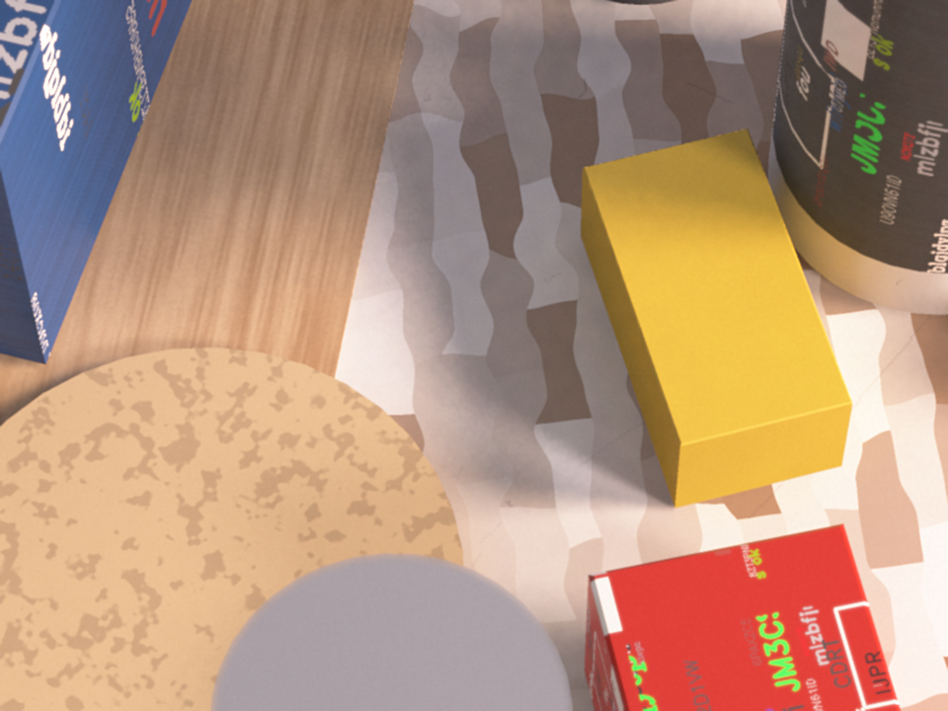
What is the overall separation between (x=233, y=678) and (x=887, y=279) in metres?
0.38

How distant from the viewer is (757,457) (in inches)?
24.70

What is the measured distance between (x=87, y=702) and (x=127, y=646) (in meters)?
0.01

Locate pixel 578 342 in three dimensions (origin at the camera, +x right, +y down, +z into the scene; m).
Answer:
(0.020, -0.003, 0.654)

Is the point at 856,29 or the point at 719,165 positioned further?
the point at 719,165

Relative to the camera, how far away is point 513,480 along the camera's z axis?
63.9 cm

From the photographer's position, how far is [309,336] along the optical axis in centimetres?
65.5

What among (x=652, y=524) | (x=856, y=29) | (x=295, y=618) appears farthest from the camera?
(x=652, y=524)

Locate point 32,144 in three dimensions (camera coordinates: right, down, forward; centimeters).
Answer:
(-7.8, -3.7, 60.8)

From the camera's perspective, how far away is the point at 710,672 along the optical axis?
0.58m

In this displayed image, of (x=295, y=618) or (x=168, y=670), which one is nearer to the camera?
(x=295, y=618)

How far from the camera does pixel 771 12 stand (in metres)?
0.69

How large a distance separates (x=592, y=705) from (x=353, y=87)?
141mm

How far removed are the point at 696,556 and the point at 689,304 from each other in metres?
0.06

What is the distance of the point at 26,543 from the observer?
24.74 inches

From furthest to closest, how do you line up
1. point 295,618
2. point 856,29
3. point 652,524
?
point 652,524, point 856,29, point 295,618

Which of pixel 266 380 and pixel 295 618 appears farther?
pixel 266 380

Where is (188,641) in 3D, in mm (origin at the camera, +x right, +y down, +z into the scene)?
(-51, 51, 618)

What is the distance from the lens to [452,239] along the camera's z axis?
666 mm

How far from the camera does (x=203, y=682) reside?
614 millimetres

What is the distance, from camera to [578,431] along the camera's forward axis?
0.65 m

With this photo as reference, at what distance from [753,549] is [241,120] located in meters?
0.15

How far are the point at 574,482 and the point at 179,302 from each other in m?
0.08
